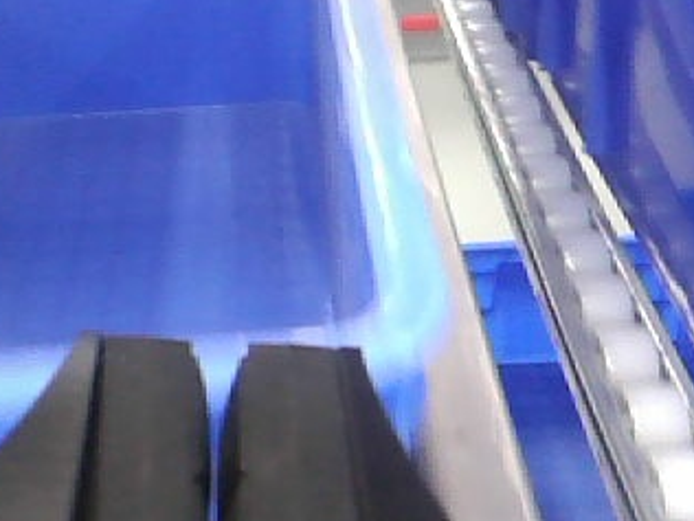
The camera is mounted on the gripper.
the empty blue bin seen at (16, 203) depth estimate (cm):
55
pixel (319, 293) depth (from camera) (cm):
49
pixel (187, 431) depth from viewpoint (cm):
11
camera range to pixel (25, 304) (cm):
49
